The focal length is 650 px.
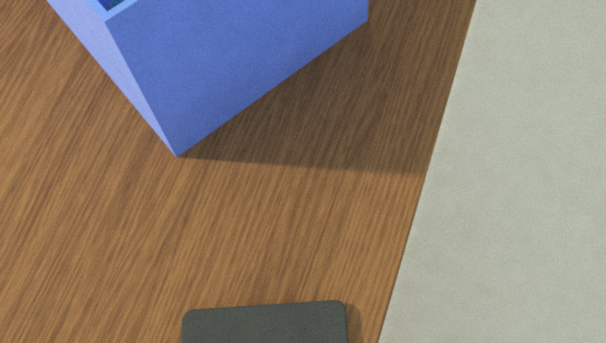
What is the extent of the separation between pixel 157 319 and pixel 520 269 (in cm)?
107.2

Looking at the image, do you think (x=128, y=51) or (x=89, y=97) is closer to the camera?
(x=128, y=51)

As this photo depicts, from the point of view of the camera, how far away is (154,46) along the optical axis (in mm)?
515

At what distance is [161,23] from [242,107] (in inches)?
7.35

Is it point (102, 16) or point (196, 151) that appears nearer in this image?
point (102, 16)

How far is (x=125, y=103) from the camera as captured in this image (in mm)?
691

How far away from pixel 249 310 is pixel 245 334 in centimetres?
2.2

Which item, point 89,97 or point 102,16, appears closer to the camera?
point 102,16

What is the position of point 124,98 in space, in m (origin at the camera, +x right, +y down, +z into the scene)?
(-0.192, -0.079, 0.694)

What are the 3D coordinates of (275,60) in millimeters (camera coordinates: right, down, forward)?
(-28, -112, 651)

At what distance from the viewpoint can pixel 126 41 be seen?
1.609 ft

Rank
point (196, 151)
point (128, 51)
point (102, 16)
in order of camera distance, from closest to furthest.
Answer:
point (102, 16)
point (128, 51)
point (196, 151)

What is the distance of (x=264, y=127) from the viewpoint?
26.33 inches

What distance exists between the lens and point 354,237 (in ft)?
2.01

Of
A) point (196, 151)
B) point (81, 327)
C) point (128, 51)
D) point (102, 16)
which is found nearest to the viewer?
point (102, 16)

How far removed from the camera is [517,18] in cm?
174.7

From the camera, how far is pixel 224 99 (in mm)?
641

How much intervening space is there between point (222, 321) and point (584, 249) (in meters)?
1.14

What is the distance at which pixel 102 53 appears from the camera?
61.0cm

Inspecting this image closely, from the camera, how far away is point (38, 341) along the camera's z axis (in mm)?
588

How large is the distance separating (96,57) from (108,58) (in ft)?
0.36

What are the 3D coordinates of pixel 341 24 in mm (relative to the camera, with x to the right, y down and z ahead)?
(42, -157, 688)

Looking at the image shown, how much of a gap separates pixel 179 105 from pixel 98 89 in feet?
0.50
